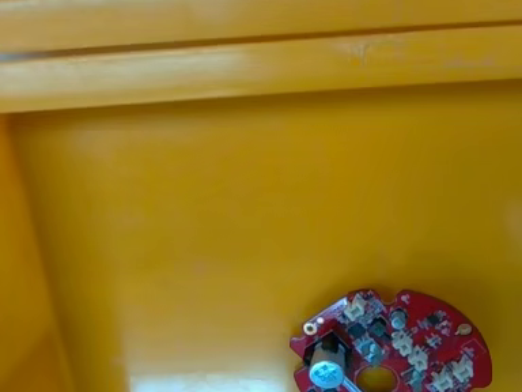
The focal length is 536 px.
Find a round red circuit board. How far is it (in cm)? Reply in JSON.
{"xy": [389, 372], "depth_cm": 25.6}
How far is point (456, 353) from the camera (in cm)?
24.3
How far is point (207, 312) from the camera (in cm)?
25.3
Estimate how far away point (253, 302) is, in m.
0.251
